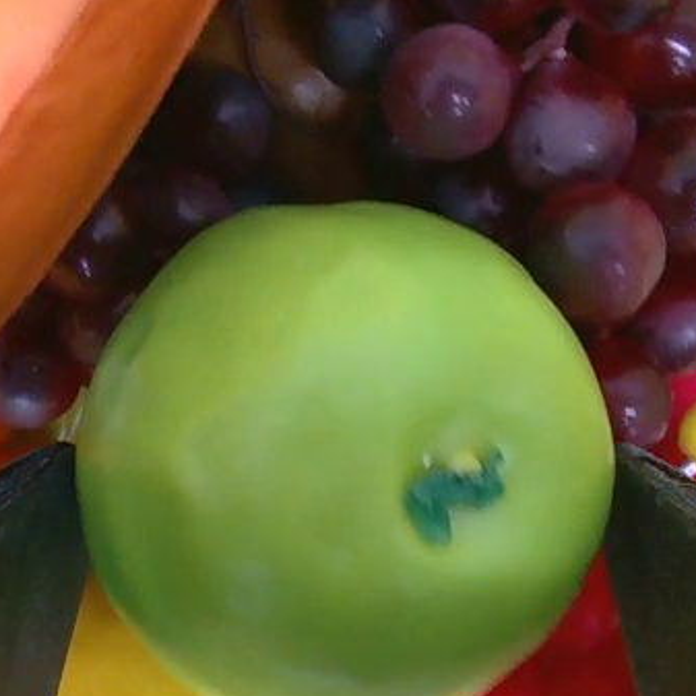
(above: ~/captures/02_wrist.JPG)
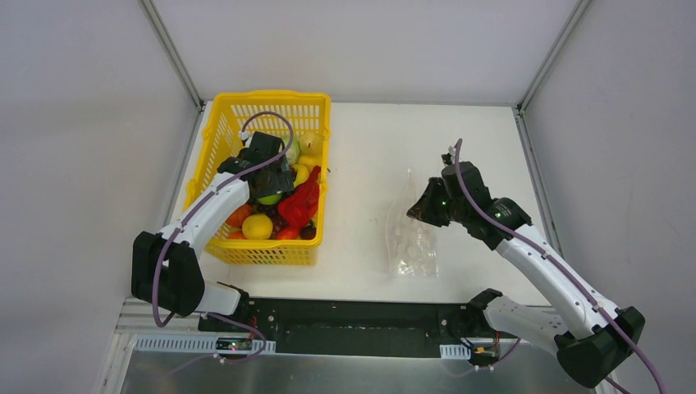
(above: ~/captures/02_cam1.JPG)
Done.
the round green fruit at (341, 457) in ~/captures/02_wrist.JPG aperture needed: 7.1 centimeters
